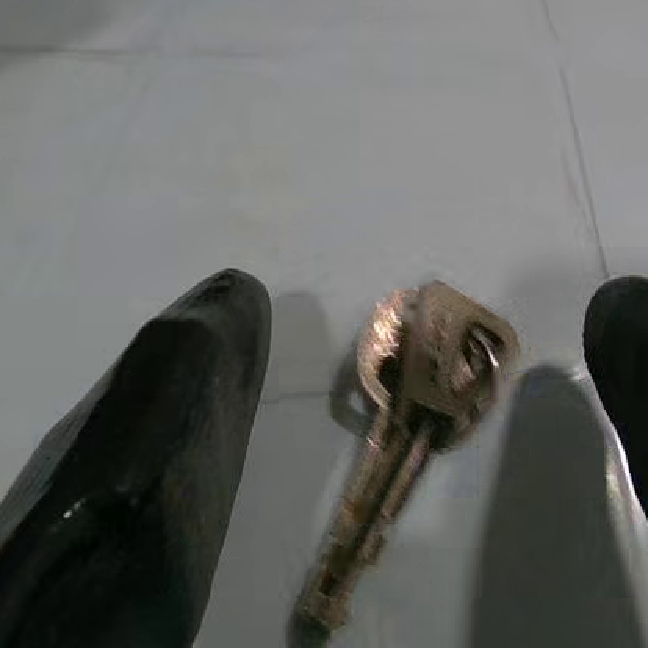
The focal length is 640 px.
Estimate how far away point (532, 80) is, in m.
0.171
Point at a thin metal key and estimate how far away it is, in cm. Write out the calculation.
Pixel: (432, 349)
Opposite edges: (309, 618), (462, 296)
Span in pixels = sqrt((462 - 309)**2 + (618 - 296)**2) = 357 px
Physical span ~ 5.4 cm
Distance from the camera = focal length * physical span / span in pixels = 640 * 5.4 / 357 = 9.7 cm
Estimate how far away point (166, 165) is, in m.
0.146
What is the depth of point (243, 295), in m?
0.097
